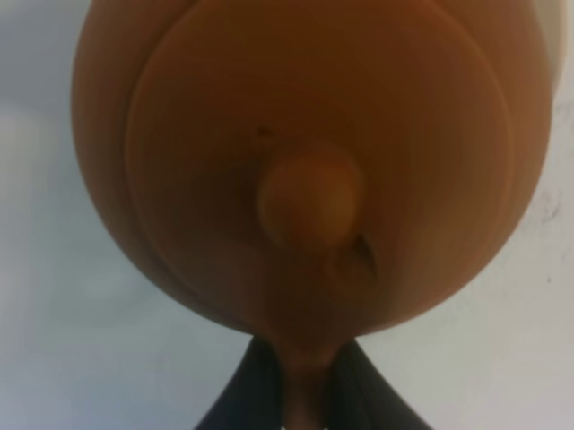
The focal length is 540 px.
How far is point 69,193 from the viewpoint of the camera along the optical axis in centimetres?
20.5

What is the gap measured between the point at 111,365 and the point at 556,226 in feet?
0.578

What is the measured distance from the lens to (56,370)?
228 millimetres

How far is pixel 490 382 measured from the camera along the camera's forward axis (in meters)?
0.205

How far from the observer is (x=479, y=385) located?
0.206 metres

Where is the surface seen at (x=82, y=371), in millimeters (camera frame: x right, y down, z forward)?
(-84, 66, 227)

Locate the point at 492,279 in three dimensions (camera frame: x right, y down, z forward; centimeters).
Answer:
(7.3, 2.4, 19.3)

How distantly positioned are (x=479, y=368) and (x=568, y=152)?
0.275ft

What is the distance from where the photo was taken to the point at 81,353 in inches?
8.83

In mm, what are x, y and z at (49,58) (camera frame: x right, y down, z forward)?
(-81, -53, 190)

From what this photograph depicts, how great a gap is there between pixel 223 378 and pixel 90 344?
0.056m

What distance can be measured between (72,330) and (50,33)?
0.114m

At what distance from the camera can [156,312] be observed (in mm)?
214

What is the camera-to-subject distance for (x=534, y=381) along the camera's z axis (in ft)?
0.666

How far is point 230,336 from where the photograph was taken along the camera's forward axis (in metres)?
0.213

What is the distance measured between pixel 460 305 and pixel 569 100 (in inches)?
3.05

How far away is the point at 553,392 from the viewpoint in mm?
204

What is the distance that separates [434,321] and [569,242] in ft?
0.174
